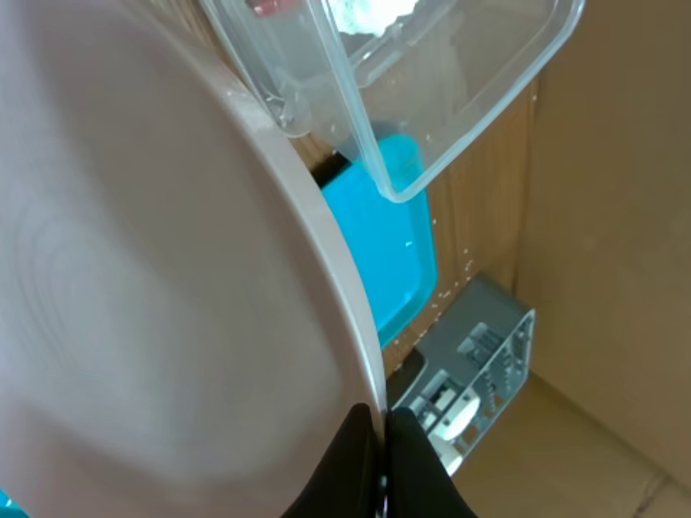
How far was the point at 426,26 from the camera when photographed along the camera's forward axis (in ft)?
1.094

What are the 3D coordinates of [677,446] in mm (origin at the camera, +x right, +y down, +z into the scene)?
(668, 379, 883)

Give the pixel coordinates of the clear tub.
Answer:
[467, 100]

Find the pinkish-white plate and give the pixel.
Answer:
[136, 288]

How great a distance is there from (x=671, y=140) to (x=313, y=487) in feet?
1.772

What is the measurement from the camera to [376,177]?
23.7 cm

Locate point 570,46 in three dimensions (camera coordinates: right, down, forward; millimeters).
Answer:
(237, -224, 473)

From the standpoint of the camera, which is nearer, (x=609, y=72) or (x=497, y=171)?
(x=609, y=72)

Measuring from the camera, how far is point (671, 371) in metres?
0.727

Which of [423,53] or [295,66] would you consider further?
[423,53]

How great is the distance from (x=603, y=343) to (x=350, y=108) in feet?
2.690

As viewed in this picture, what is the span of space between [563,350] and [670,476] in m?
0.409

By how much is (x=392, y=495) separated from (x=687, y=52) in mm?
487

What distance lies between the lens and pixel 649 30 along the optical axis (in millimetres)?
399

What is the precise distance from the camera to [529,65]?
288 millimetres

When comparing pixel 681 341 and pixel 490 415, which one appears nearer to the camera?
pixel 681 341

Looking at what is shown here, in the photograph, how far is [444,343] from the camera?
28.44 inches

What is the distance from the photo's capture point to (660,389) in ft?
2.586

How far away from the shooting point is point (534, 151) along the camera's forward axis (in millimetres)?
622
